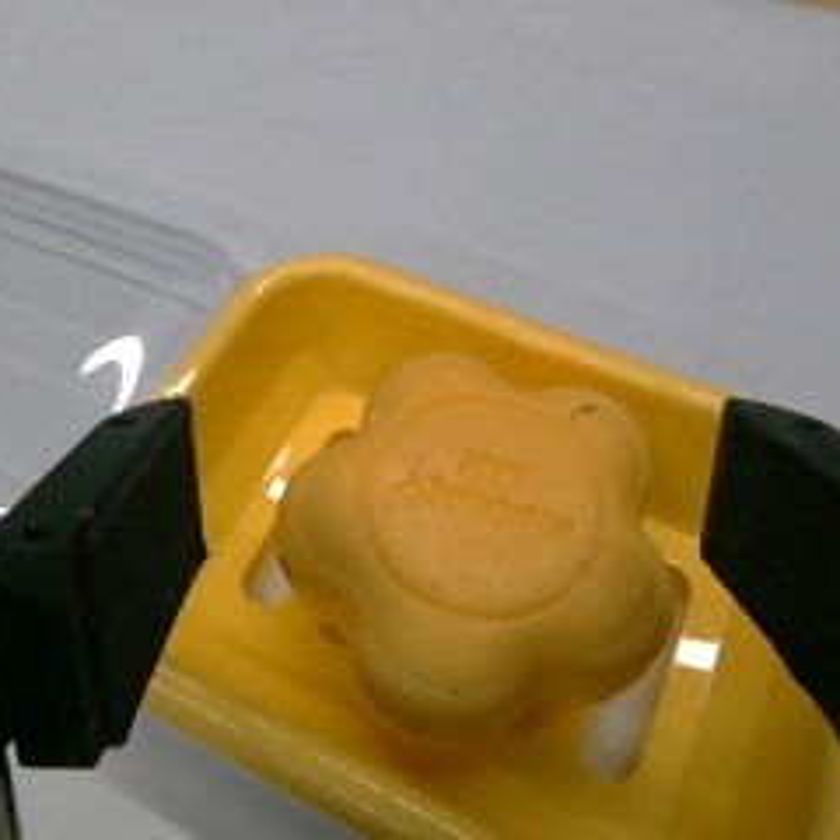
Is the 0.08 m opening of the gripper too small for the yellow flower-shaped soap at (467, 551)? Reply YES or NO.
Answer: NO
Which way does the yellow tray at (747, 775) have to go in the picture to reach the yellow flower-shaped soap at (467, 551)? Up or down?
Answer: Up
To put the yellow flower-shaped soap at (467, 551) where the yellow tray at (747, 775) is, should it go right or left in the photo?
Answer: Right
